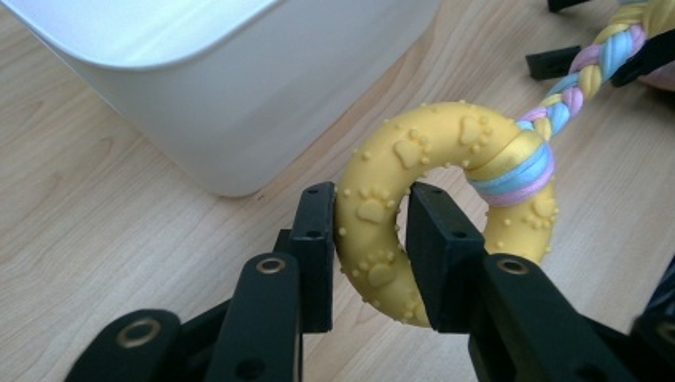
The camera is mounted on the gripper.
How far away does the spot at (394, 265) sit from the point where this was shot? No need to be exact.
Its depth is about 10cm.

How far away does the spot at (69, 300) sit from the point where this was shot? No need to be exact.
Its depth is about 22cm.

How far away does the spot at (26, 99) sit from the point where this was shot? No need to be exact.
Its depth is about 26cm.

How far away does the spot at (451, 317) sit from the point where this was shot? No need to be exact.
Its depth is about 8cm.

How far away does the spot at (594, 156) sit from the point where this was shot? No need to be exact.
Its depth is about 28cm.

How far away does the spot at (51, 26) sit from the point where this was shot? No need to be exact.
Its depth is about 21cm.

